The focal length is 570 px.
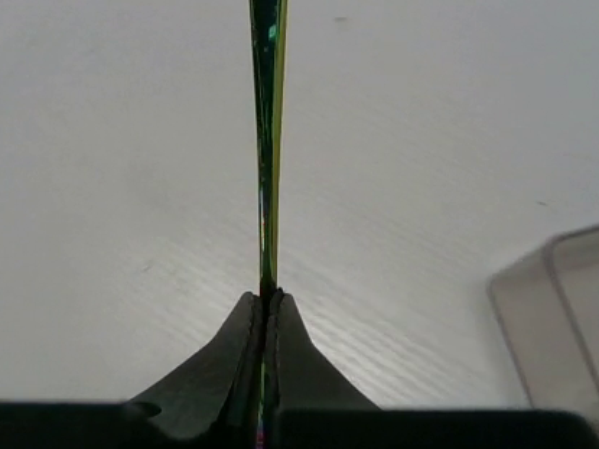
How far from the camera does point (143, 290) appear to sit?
26.9 centimetres

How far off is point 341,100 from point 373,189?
5.5 cm

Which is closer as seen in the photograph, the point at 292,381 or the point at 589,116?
the point at 292,381

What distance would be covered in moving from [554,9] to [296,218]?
0.211 metres

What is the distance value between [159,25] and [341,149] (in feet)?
0.411

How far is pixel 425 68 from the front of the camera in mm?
326

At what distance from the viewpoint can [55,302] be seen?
26.3 cm

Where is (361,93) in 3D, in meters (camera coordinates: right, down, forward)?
(0.034, -0.073, 0.317)

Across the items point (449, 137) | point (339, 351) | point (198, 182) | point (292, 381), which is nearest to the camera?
point (292, 381)

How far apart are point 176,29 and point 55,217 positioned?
12.5 cm

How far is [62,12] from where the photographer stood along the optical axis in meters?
0.317

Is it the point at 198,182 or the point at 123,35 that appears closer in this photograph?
the point at 198,182

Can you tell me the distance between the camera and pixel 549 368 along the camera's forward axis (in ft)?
0.898

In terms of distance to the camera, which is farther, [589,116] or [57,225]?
[589,116]

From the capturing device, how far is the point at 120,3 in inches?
12.70

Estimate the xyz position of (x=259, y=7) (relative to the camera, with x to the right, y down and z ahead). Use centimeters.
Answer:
(-0.9, -5.0, 13.2)

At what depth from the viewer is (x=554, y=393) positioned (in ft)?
0.885

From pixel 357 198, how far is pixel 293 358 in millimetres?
203

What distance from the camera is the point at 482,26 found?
33.9 centimetres

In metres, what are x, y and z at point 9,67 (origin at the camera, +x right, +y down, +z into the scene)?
(-0.156, -0.085, 0.303)

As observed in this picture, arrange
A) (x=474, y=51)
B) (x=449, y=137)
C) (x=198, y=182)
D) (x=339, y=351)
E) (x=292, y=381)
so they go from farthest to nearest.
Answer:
(x=474, y=51)
(x=449, y=137)
(x=198, y=182)
(x=339, y=351)
(x=292, y=381)

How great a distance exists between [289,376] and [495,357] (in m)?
0.213

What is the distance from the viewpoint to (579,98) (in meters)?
0.328
